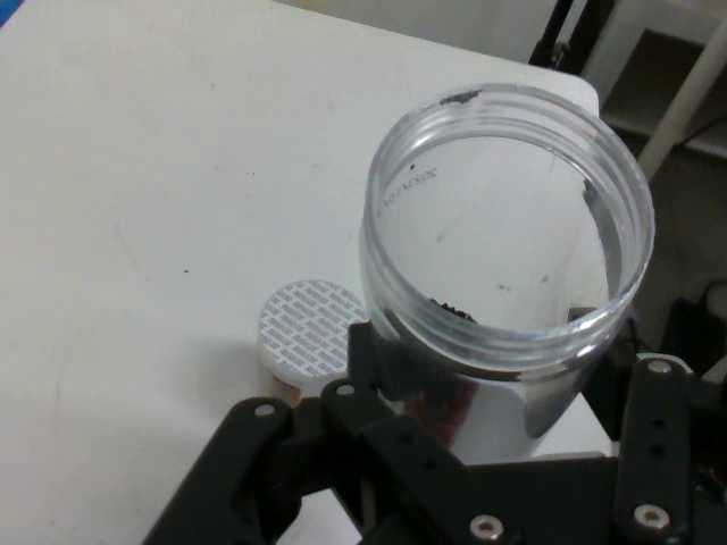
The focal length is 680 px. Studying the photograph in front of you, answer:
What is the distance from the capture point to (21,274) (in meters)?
0.502

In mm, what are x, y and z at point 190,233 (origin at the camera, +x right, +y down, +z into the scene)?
(-139, -31, 548)

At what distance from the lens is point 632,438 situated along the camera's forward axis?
11.6cm

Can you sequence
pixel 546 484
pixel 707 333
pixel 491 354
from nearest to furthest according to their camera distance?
pixel 546 484, pixel 491 354, pixel 707 333

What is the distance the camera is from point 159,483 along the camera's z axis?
433 mm

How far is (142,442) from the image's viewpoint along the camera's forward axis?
446 millimetres

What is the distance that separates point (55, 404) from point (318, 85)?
38.4 centimetres

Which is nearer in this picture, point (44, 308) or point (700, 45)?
point (44, 308)

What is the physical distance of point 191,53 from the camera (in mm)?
675

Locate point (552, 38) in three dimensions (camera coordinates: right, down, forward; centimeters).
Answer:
(23.1, -28.7, 85.0)

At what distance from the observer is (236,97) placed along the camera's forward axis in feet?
2.131

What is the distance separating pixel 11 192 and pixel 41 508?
255 millimetres

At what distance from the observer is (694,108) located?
42.21 inches

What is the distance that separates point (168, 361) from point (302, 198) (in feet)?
0.608

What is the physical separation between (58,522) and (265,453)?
34.6 cm

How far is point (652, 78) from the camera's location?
1.277 m

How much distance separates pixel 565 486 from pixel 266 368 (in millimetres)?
285

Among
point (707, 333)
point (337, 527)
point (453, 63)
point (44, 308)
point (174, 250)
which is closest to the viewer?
point (337, 527)

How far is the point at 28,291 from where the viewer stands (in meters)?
0.495

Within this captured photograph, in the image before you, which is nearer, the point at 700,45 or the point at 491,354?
the point at 491,354

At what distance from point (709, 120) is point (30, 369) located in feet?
3.727

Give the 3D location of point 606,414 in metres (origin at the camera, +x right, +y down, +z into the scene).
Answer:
(0.057, 0.034, 0.163)

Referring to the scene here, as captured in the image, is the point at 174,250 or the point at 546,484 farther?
the point at 174,250
